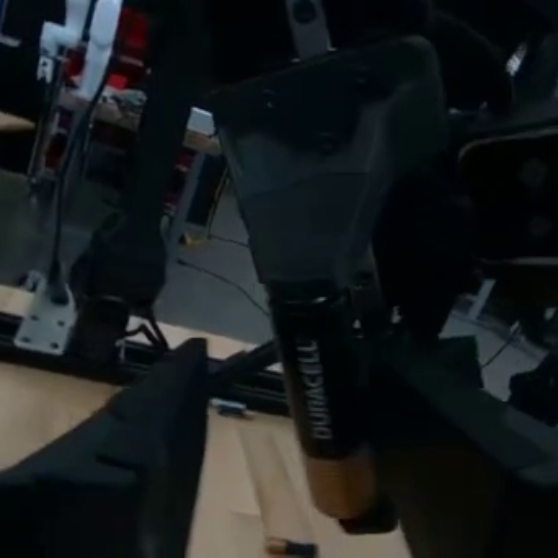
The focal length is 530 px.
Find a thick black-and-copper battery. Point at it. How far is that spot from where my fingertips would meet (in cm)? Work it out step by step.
Where the fingertips would meet: pixel (281, 361), depth ~ 11.0 cm
Thick black-and-copper battery: pixel (323, 372), depth ~ 9.2 cm
Ahead = object depth - fingertip depth = 9.2 - 11.0 = -1.8 cm
Right of the fingertips ~ 0.6 cm
Down from the fingertips ~ -0.1 cm
Distance = sqrt(ahead**2 + right**2 + down**2) = sqrt((-1.8)**2 + 0.6**2 + (-0.1)**2) = 1.9 cm
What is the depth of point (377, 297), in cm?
16.9
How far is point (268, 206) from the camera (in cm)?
10.5
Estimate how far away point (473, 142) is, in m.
0.16
